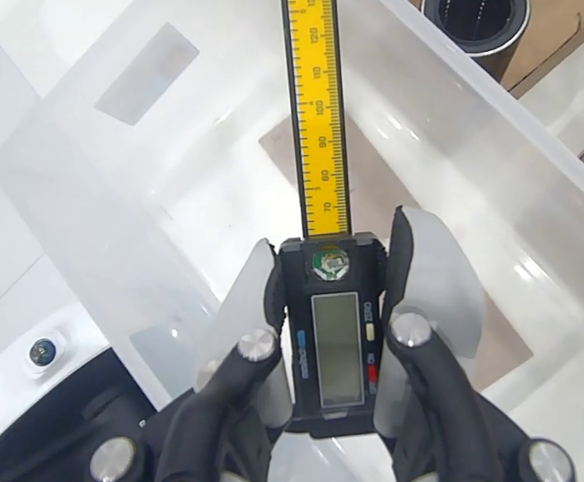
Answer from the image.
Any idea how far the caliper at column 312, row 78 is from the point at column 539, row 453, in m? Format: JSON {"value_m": 0.104}
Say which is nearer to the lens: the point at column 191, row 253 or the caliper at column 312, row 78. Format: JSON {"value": "caliper at column 312, row 78"}
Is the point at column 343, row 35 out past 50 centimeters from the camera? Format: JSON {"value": false}
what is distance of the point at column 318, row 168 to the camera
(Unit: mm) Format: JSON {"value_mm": 117}
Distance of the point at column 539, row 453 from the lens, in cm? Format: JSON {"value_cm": 6.3}
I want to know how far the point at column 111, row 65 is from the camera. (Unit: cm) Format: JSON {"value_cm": 20.4}
